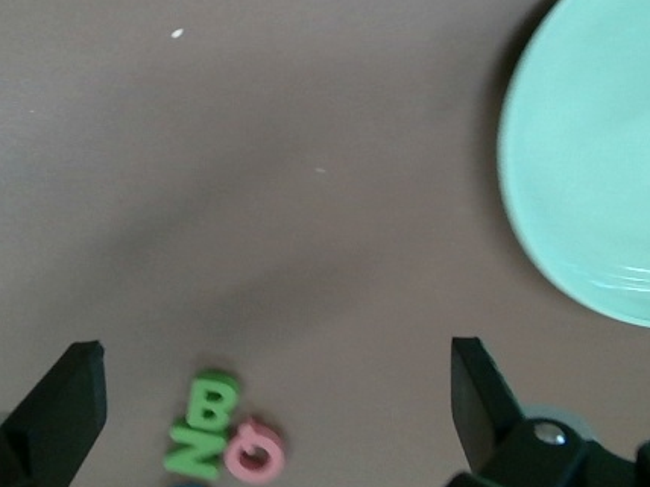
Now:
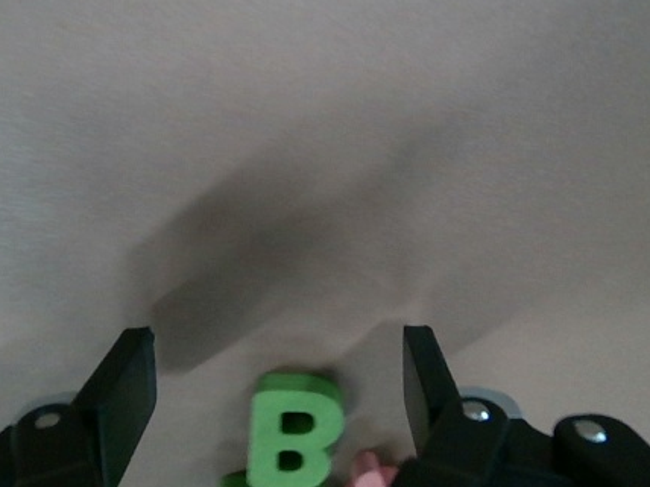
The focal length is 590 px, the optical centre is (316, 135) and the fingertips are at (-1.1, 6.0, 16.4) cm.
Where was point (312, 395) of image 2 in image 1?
[222, 384]
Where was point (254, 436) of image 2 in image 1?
[192, 401]
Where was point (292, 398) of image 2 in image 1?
[212, 384]
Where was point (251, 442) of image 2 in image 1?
[190, 403]
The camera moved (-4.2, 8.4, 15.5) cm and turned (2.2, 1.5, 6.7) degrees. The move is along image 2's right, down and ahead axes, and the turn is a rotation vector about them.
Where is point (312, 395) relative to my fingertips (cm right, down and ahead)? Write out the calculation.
Match in image 1: (222, 384)
Lens distortion: small
Corrected for the turn = (222, 384) rotated by (-2.2, -1.5, -6.7) degrees = (236, 423)
Parallax in x = 236 - 312 = -76 px
Pixels from centre = 236 - 316 = -80 px
Depth = (focal length * move right - pixels from centre * move ahead) / parallax = (590 * (-4.2) - (-80) * 15.5) / (-76) = (-2478 - (-1240)) / (-76) = -1238 / (-76) = 16.3 cm
Right of the camera = (x - centre x) * depth / focal length = (312 - 316) * 16.3 / 590 = -0.1 cm
Down from the camera = (y - centre y) * depth / focal length = (395 - 135) * 16.3 / 590 = 7.2 cm
Offset = (right, down, depth) - fingertips = (-0.1, 7.2, 16.3) - (-1.1, 6.0, 16.4) = (1.0, 1.2, -0.1) cm
Between the fingers? maybe
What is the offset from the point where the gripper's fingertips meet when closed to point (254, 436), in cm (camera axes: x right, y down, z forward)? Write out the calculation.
Match in image 1: (192, 401)
Lens distortion: small
Corrected for the turn = (192, 401) rotated by (-2.2, -1.5, -6.7) degrees = (207, 444)
Parallax in x = 207 - 254 = -47 px
Pixels from centre = 207 - 316 = -109 px
Depth = (focal length * move right - pixels from centre * move ahead) / parallax = (590 * (-4.2) - (-109) * 15.5) / (-47) = (-2478 - (-1689.5)) / (-47) = -788.5 / (-47) = 16.8 cm
Right of the camera = (x - centre x) * depth / focal length = (254 - 316) * 16.8 / 590 = -1.8 cm
Down from the camera = (y - centre y) * depth / focal length = (436 - 135) * 16.8 / 590 = 8.6 cm
Offset = (right, down, depth) - fingertips = (-1.8, 8.6, 16.8) - (-1.1, 6.0, 16.4) = (-0.7, 2.6, 0.4) cm
Between the fingers? no
